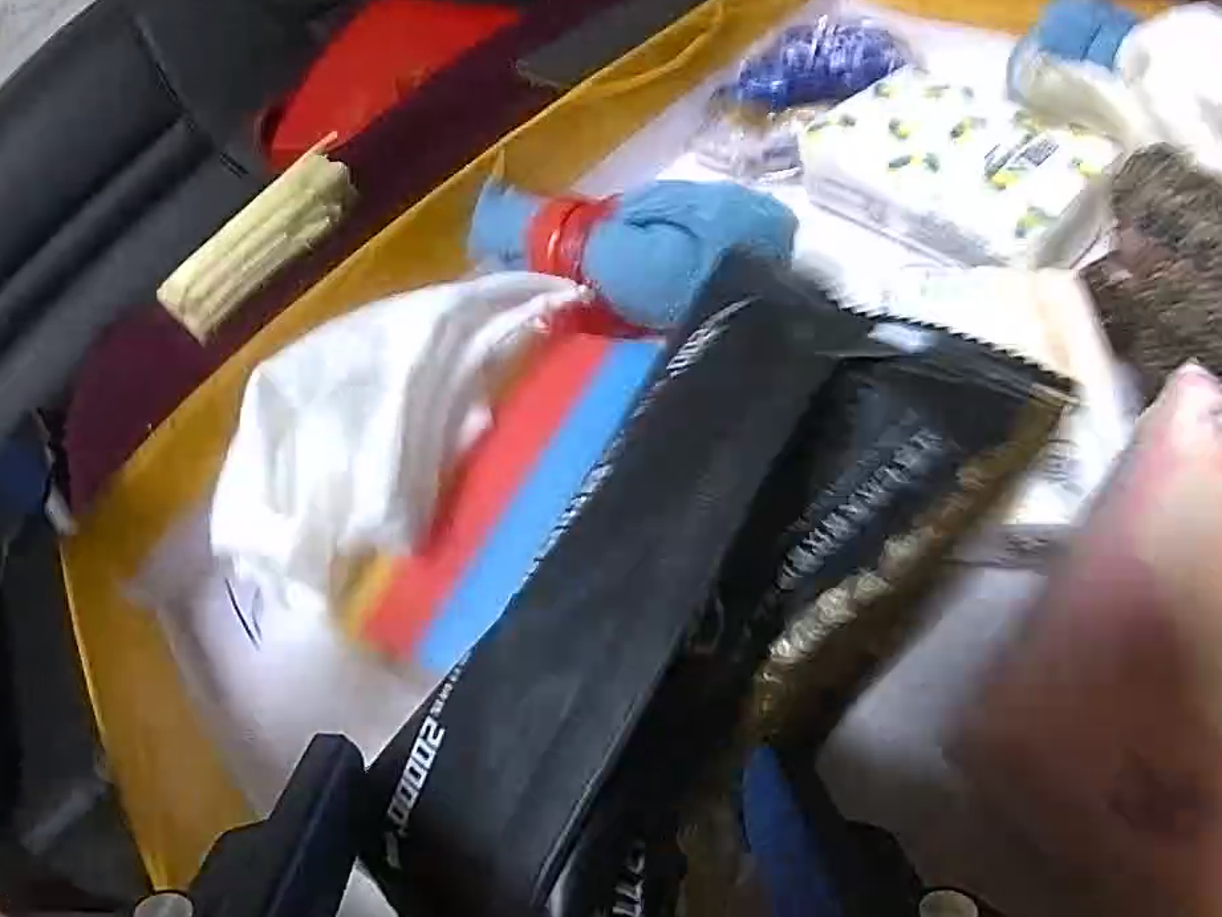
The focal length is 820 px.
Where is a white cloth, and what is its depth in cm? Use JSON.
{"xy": [349, 430], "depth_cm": 15.6}
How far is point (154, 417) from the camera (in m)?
0.283
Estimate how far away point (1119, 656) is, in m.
0.089
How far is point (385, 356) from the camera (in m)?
0.158
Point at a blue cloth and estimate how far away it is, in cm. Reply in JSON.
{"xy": [660, 244], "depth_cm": 16.1}
